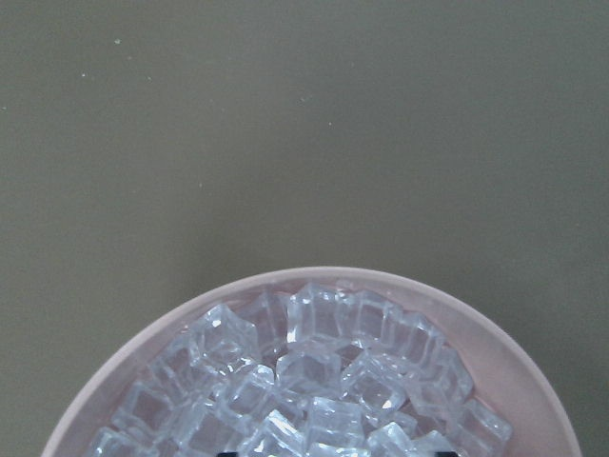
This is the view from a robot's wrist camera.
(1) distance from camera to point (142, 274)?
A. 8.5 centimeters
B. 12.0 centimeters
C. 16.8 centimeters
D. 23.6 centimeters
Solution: D. 23.6 centimeters
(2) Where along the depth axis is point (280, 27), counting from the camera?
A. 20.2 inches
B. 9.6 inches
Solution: B. 9.6 inches
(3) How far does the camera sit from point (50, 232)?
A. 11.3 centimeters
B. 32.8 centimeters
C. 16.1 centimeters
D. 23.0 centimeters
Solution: D. 23.0 centimeters
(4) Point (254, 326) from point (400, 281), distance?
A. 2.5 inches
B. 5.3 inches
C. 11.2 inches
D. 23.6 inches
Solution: A. 2.5 inches
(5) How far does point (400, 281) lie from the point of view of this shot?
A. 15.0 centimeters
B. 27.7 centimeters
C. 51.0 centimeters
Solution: A. 15.0 centimeters
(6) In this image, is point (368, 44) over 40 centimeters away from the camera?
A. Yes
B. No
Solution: B. No
